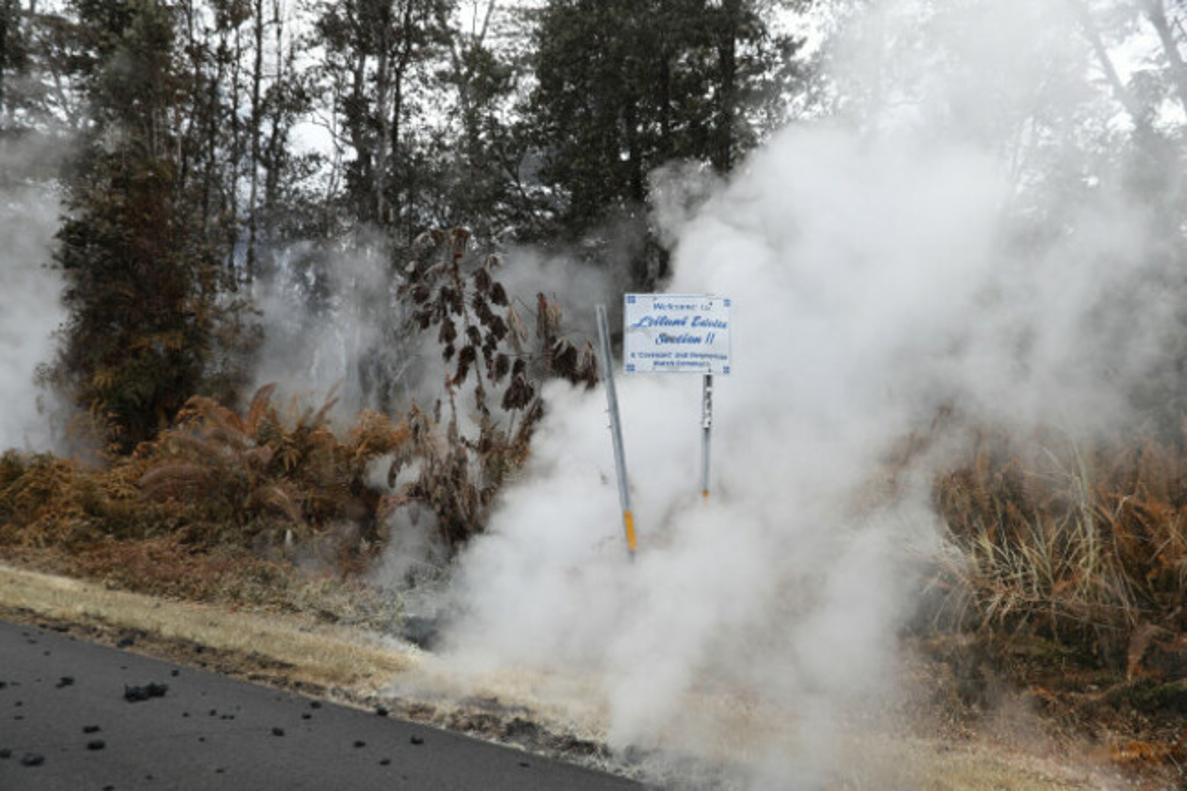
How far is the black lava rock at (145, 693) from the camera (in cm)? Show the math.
Edge pixels: (122, 695), (168, 690)
True span ≈ 22.0 cm
Apparent span = √((168 - 122)² + (695 - 690)²) = 46 px
Focal length ≈ 840 px
Depth = focal length × true span / apparent span = 840 × 22.0 / 46 = 401.7 cm
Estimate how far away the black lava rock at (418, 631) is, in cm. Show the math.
Edge pixels: (401, 633), (440, 633)
True span ≈ 27.7 cm
Apparent span = 440 - 401 = 39 px
Depth = focal length × true span / apparent span = 840 × 27.7 / 39 = 596.6 cm
